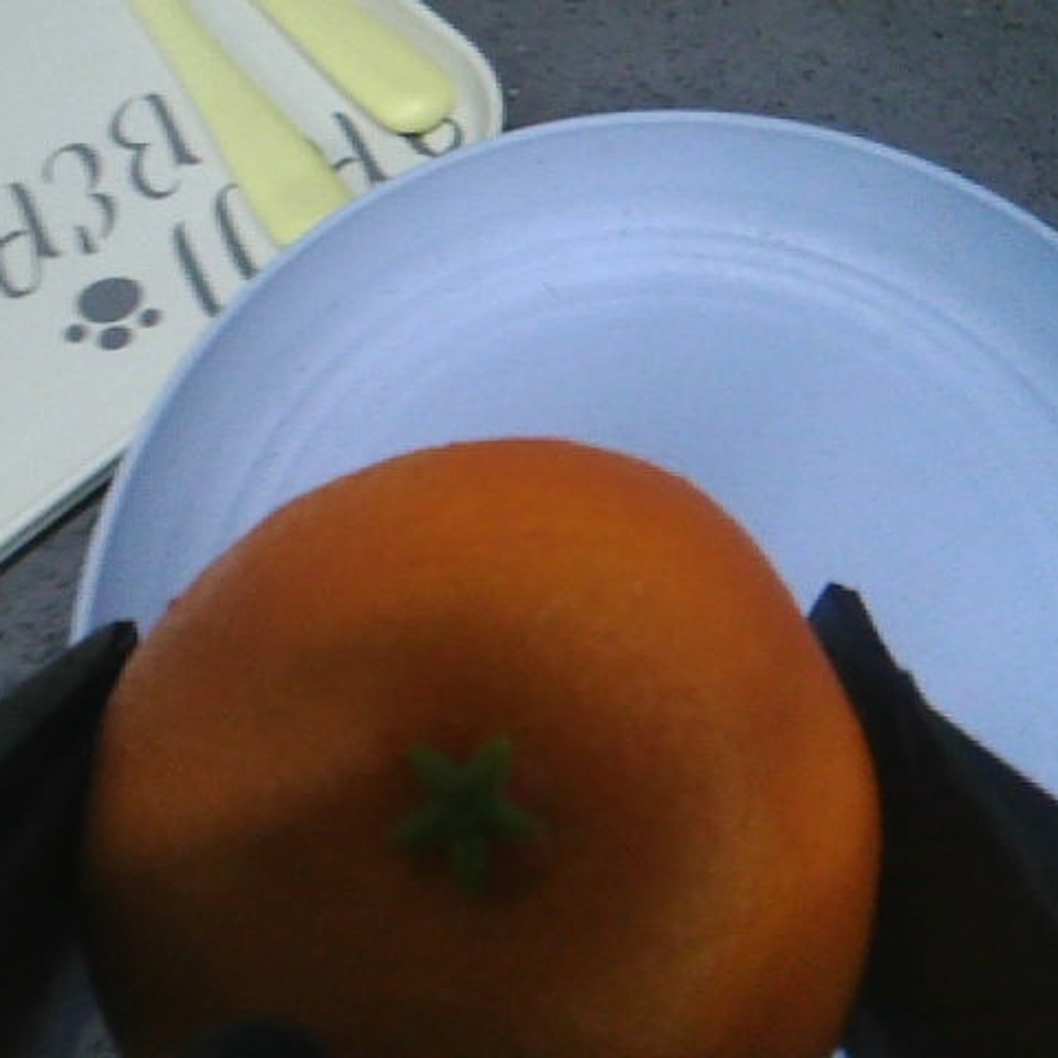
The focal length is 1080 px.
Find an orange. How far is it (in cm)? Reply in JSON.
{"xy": [486, 765], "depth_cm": 7.8}
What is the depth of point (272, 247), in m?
0.25
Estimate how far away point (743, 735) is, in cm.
8.2
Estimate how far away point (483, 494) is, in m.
0.09
